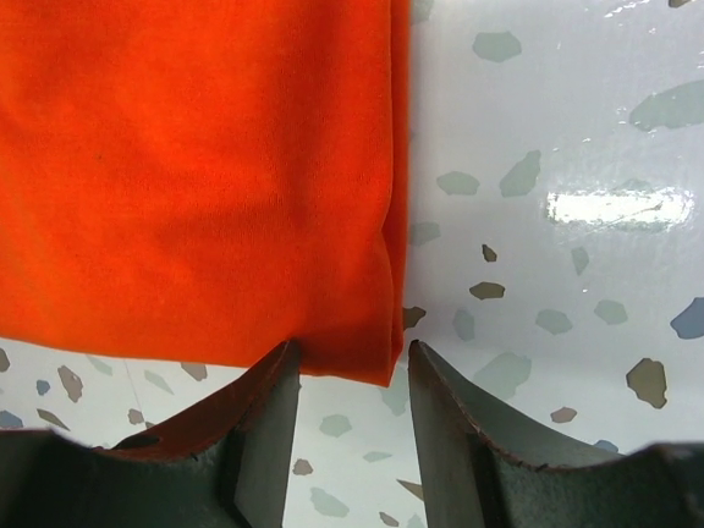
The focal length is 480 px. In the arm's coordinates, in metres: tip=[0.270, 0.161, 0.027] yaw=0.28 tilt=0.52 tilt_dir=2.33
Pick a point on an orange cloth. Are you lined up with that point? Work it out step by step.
Orange cloth: pixel (182, 165)
Going straight down, the gripper lands at: (355, 348)
Offset right in the picture ≈ -0.049 m
Offset up in the picture ≈ 0.056 m
Picture right, in the arm's axes = (cos(yaw), sin(yaw)) = (cos(0.28), sin(0.28)) = (0.961, 0.276)
Picture up, in the arm's axes = (-sin(yaw), cos(yaw)) = (-0.276, 0.961)
Move = offset right * picture right + offset up * picture up = -0.049 * (0.961, 0.276) + 0.056 * (-0.276, 0.961) = (-0.063, 0.040) m
Target = tip + move = (0.270, 0.161) + (-0.063, 0.040) = (0.207, 0.201) m
Distance to move = sqrt((-0.063)^2 + 0.040^2) = 0.075 m
Lined up (within 0.02 m)? 0.075 >= 0.02, so no
